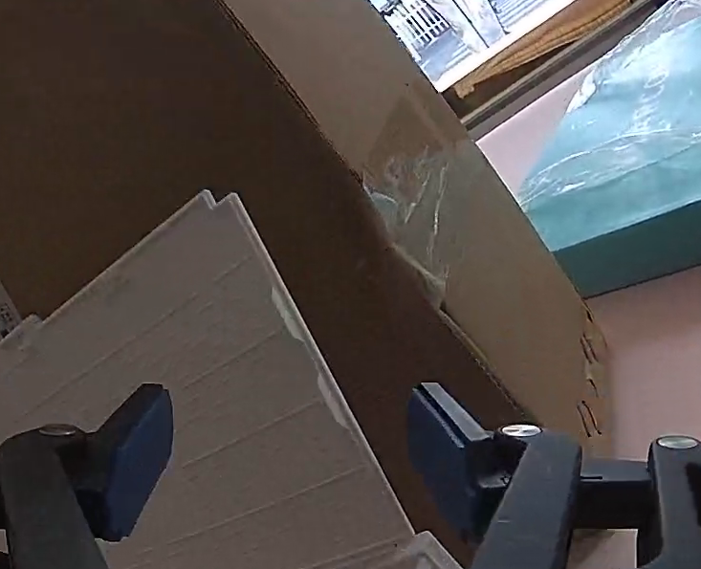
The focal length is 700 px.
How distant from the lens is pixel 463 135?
30.7 centimetres

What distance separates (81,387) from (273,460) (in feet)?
0.23

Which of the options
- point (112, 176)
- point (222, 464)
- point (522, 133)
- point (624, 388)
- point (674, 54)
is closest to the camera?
point (222, 464)

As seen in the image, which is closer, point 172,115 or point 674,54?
point 172,115

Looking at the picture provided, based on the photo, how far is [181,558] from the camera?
19.8 centimetres

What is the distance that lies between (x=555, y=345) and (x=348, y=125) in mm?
130

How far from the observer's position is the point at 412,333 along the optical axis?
216mm

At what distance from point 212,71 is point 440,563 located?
0.14m

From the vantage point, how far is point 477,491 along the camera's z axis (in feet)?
0.32

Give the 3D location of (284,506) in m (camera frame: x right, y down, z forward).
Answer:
(-0.016, 0.057, 0.178)

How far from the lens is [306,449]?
173 mm

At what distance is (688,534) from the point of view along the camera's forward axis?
68 millimetres

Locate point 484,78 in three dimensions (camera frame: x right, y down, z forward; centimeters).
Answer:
(33.0, -49.1, 166.3)

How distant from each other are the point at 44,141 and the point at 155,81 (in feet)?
0.16

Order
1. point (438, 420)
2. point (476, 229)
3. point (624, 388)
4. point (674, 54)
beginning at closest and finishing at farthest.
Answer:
point (438, 420) → point (476, 229) → point (624, 388) → point (674, 54)

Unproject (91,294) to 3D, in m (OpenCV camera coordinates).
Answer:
(-0.076, 0.003, 0.201)

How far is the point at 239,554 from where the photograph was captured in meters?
0.19

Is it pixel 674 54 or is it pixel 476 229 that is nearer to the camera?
pixel 476 229

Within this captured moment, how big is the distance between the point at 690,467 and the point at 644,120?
426 mm

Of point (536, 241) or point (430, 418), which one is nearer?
point (430, 418)

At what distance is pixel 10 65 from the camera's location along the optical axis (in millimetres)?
208

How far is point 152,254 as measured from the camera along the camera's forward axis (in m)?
0.19

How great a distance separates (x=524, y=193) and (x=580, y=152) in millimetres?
51
